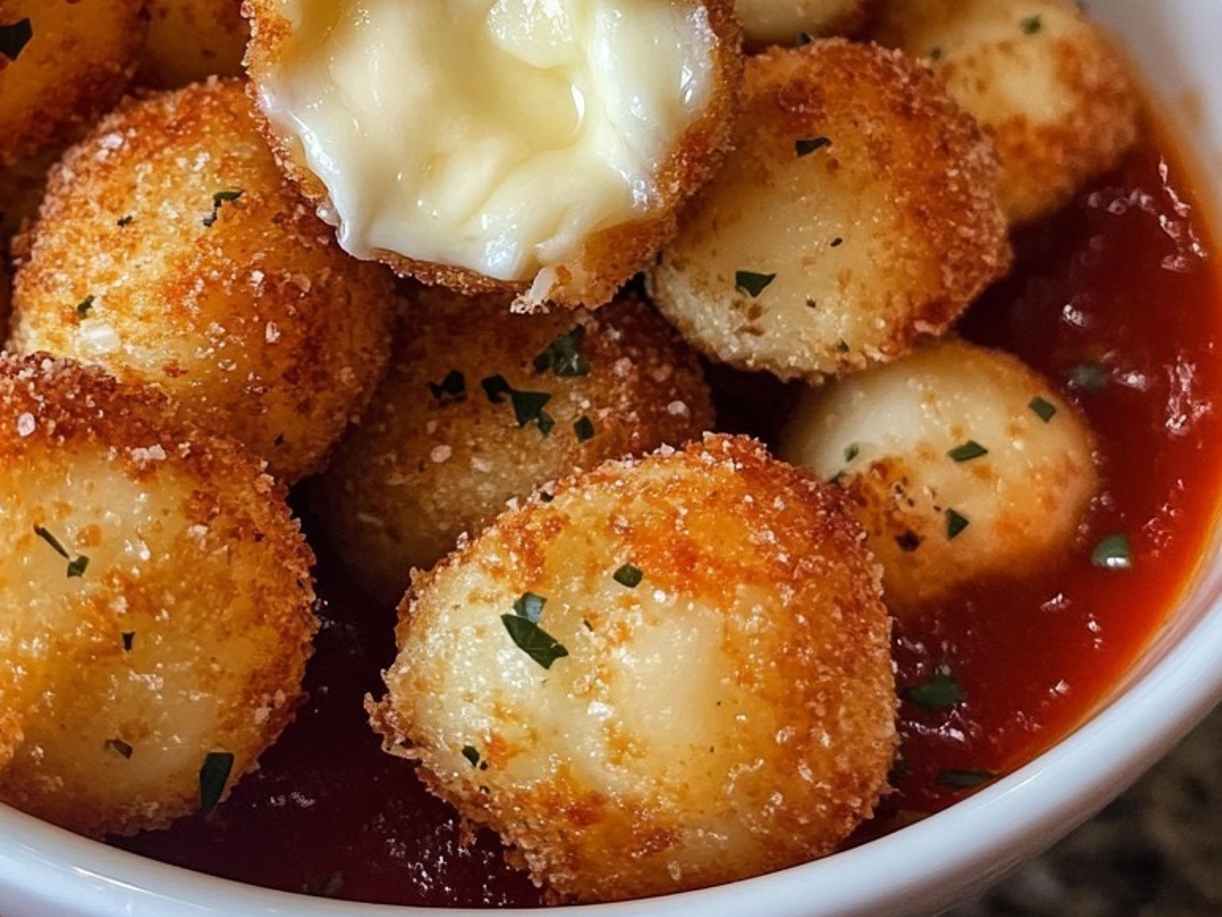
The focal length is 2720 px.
| the breaded cheese ball at (656, 675) grip opening | 3.6 cm. |
| camera depth of the breaded cheese ball at (656, 675) | 18.4 cm. |
